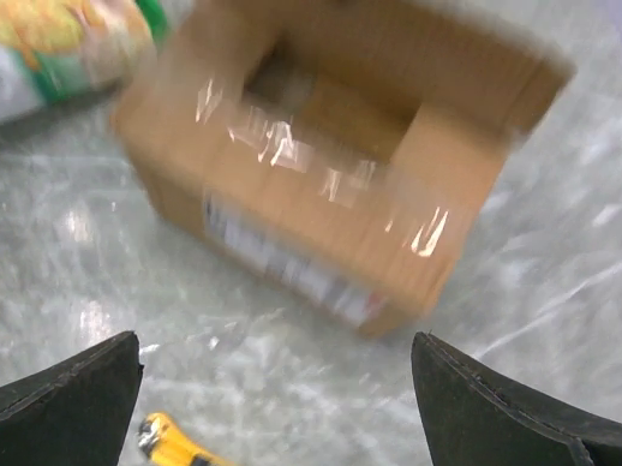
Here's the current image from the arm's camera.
1. In a left-right flipped copy of this image, is the yellow utility knife at x=163, y=443 to the left or right of the gripper?
right
2. Should someone who says the yellow utility knife at x=163, y=443 appears left of the gripper in the wrist camera view be corrected?
no
